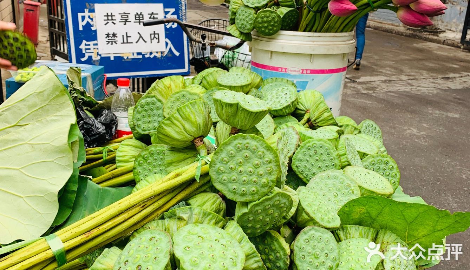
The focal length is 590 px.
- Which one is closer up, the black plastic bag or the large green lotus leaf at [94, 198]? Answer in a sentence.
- The large green lotus leaf is closer to the camera.
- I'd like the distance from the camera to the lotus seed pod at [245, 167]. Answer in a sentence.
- The depth is 1.1 m.
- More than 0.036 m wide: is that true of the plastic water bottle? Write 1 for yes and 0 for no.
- 1
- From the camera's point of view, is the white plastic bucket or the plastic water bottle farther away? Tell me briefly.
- the white plastic bucket
